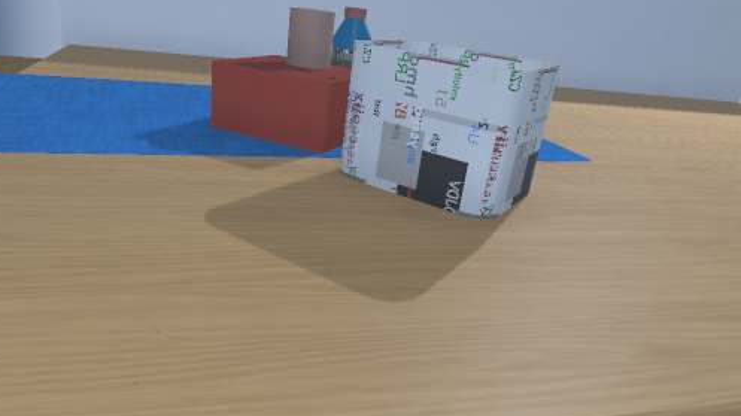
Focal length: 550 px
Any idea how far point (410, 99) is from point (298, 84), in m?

0.142

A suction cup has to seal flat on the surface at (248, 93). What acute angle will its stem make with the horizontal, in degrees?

0

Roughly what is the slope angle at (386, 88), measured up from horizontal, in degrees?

90

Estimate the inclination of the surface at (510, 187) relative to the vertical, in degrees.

0

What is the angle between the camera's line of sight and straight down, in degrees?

69

